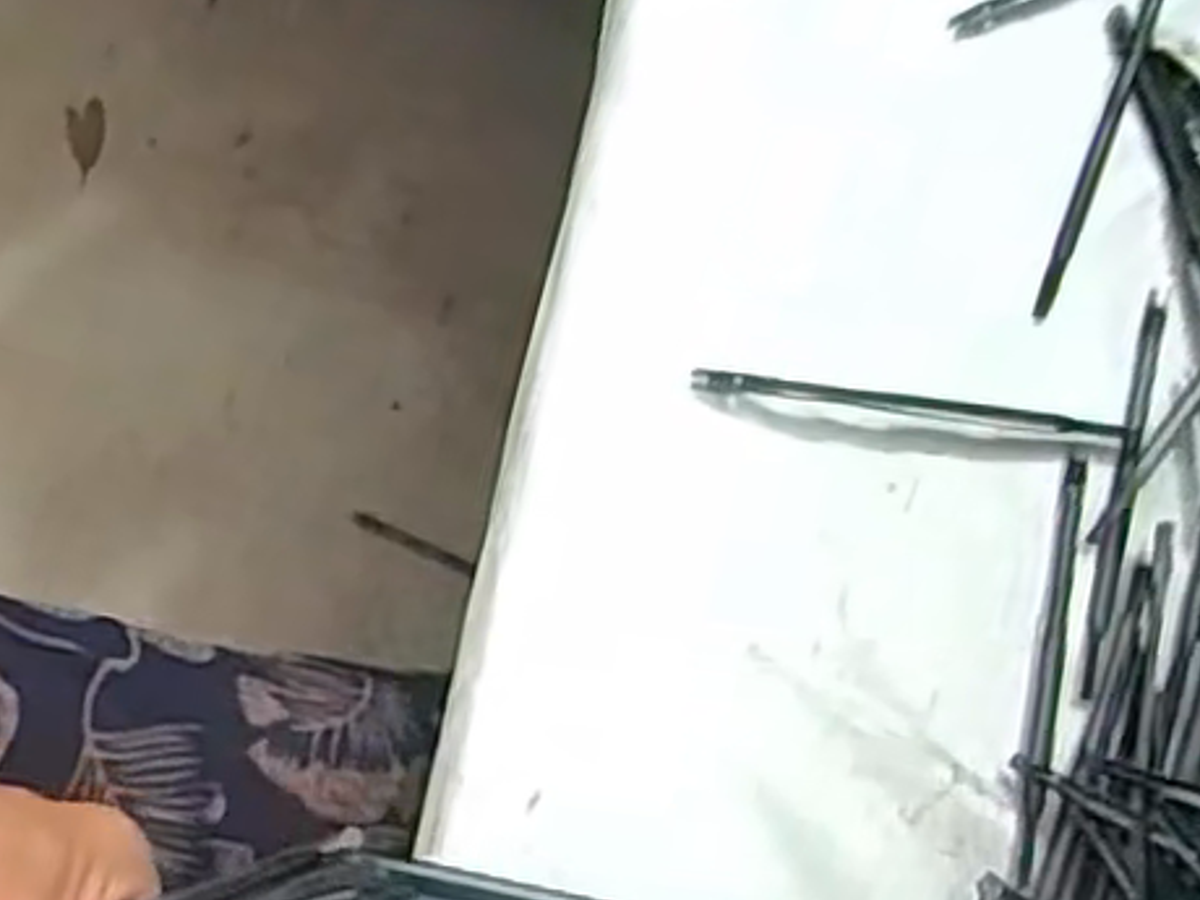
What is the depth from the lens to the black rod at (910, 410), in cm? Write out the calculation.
Edge pixels: (689, 380), (1125, 432)
Actual size across the view ≈ 13.2 cm
Apparent size = √((1125 − 689)² + (432 − 380)²) = 439 px
Focal length ≈ 1620 px
Distance = focal length × actual size / apparent size = 1620 × 13.2 / 439 = 48.7 cm
